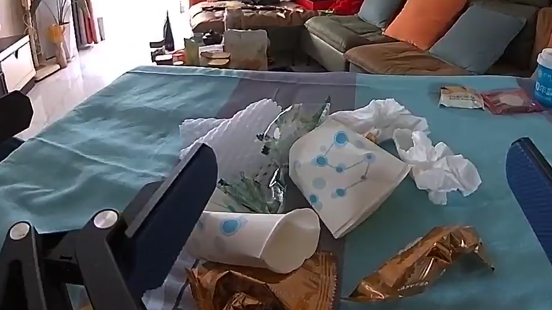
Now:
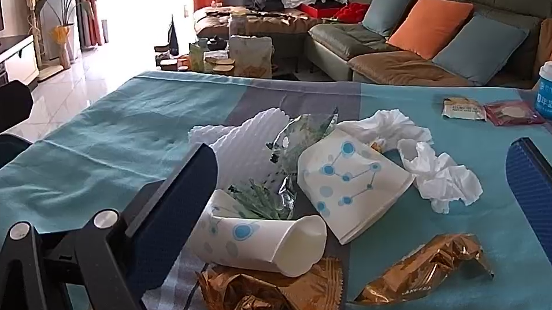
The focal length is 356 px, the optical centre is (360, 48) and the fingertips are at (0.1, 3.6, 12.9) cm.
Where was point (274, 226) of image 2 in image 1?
[263, 220]
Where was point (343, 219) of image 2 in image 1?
[337, 211]
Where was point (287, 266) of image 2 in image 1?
[276, 262]
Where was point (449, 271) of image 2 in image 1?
[447, 266]
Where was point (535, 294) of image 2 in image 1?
[537, 287]
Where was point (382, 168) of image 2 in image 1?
[376, 159]
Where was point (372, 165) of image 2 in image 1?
[366, 156]
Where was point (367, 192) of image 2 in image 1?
[362, 183]
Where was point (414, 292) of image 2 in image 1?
[410, 288]
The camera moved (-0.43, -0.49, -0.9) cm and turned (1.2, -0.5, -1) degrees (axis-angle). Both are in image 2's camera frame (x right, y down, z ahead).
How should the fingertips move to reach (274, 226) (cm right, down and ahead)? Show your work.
Match in image 1: (263, 220)
Lens distortion: too large to triangulate
Depth ≈ 17.8 cm
Right of the camera ≈ -4.8 cm
Down from the camera ≈ 10.1 cm
From the fingertips = (right, down, depth) − fingertips = (-4.8, 10.1, 17.8) − (0.1, 3.6, 12.9) = (-4.9, 6.5, 4.9) cm
Between the fingers? no
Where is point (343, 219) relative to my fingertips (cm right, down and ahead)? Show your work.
Match in image 1: (337, 211)
Lens distortion: too large to triangulate
Depth ≈ 24.0 cm
Right of the camera ≈ -1.2 cm
Down from the camera ≈ 12.6 cm
From the fingertips = (right, down, depth) − fingertips = (-1.2, 12.6, 24.0) − (0.1, 3.6, 12.9) = (-1.3, 9.0, 11.1) cm
Between the fingers? no
